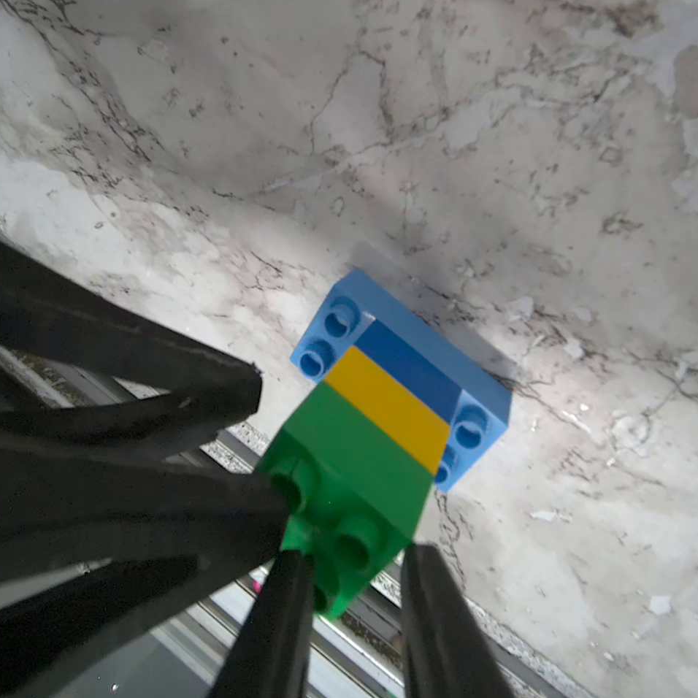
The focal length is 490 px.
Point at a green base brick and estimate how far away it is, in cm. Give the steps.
Position in the image: (348, 477)
Endpoints: (268, 449), (392, 557)
Apparent span = √((392 − 268)² + (557 − 449)²) = 164 px
Physical span ≈ 3.0 cm
Distance from the camera = focal length × physical span / apparent span = 490 × 3.0 / 164 = 9.0 cm
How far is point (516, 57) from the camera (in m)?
0.130
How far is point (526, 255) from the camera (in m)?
0.143
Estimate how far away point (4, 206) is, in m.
0.220
